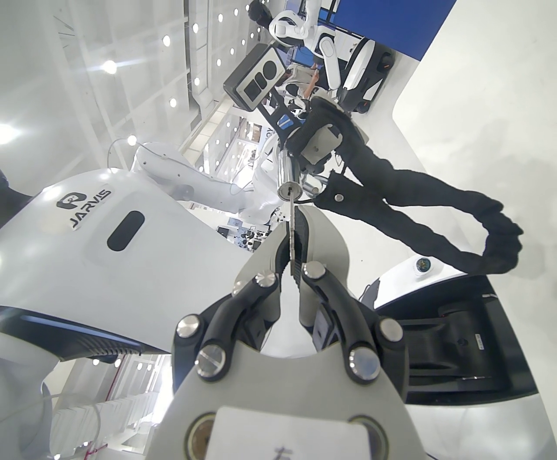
Operator: Checking: how far is the chrome cylinder near column 285, row 172 from my camera right now in centimetres? Round it. Answer in a sentence.
Robot: The camera sees the chrome cylinder near column 285, row 172 at a depth of 16 cm.
Operator: Depth reading at point column 85, row 106 in centimetres? Round it. Answer in a sentence.
Robot: The scene depth at point column 85, row 106 is 271 cm.
Operator: Determine the distance from the keyhole near column 289, row 190 to point column 370, row 32. [centimetres] Round it. Answer in a sentence.
Robot: The distance separating the keyhole near column 289, row 190 and point column 370, row 32 is roughly 125 cm.
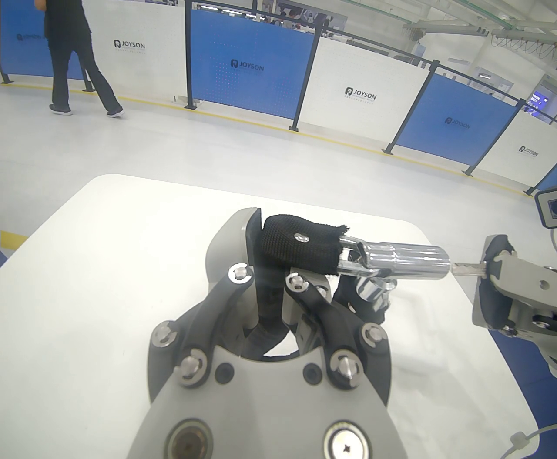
Operator: Checking: how far is the white round-cornered table near column 109, row 260 from my camera right now in centimetres? Round it. Answer in a sentence.
Robot: The camera sees the white round-cornered table near column 109, row 260 at a depth of 39 cm.
Operator: Depth reading at point column 419, row 240 in centimetres? Round it. Answer in a sentence.
Robot: The scene depth at point column 419, row 240 is 64 cm.
Operator: Determine the distance from the white round-cornered table near column 109, row 260 to point column 92, row 97. [centimetres] Round it. Answer in a sentence.
Robot: The distance separating the white round-cornered table near column 109, row 260 and point column 92, row 97 is roughly 357 cm.
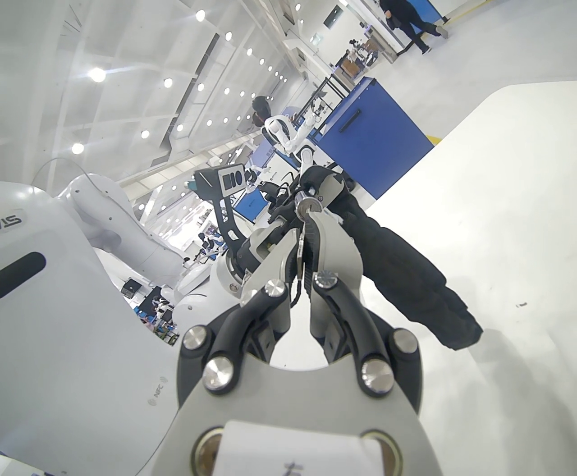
Operator: Checking: how far is point column 361, row 65 from my camera right now in centimetres? Round it. Answer in a sentence.
Robot: The camera sees point column 361, row 65 at a depth of 508 cm.
Operator: Depth reading at point column 129, row 373 in centimetres? Round it. Answer in a sentence.
Robot: The scene depth at point column 129, row 373 is 28 cm.
Operator: Determine the distance from point column 361, row 65 to point column 102, row 99. [centimetres] Round it. Answer in a sentence.
Robot: The distance separating point column 361, row 65 and point column 102, row 99 is roughly 535 cm.
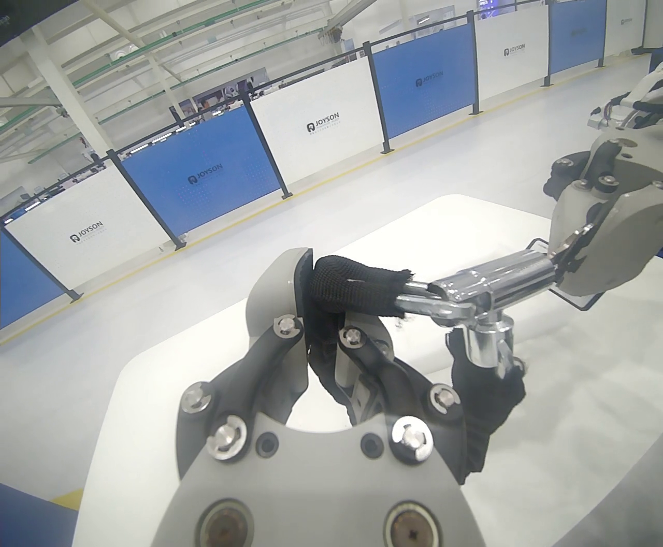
Operator: Checking: how far is point column 532, row 400 from my camera right now in centimetres? Round it. Answer in a sentence.
Robot: The camera sees point column 532, row 400 at a depth of 27 cm.
Operator: Depth reading at point column 314, row 169 in centimetres? Round it. Answer in a sentence.
Robot: The scene depth at point column 314, row 169 is 323 cm.
Operator: Determine the distance from point column 340, row 313 to point column 143, row 146. [centimetres] Round it. Answer in a sentence.
Robot: The distance separating point column 340, row 313 and point column 143, row 146 is roughly 338 cm.
